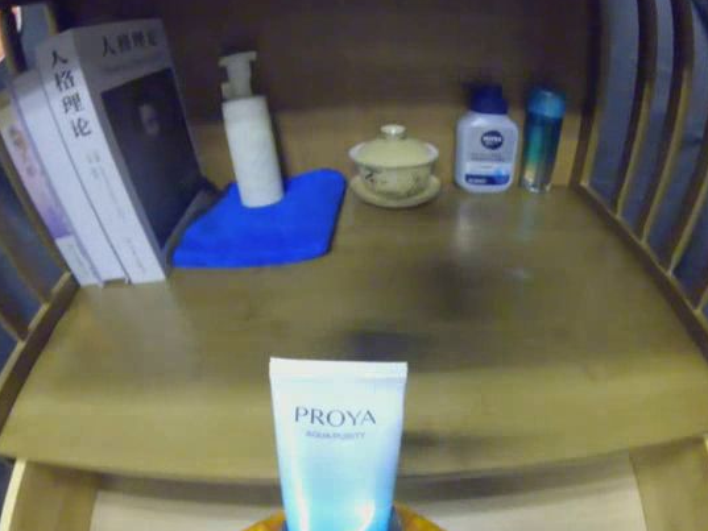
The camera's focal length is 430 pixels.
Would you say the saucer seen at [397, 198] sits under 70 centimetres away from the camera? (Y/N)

Y

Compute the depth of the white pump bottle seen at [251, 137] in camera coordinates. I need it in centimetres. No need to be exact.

38

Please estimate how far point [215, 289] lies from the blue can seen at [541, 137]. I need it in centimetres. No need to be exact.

37

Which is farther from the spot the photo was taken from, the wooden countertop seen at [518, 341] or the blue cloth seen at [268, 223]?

blue cloth

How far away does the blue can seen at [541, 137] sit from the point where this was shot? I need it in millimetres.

409

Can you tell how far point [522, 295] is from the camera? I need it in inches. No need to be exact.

12

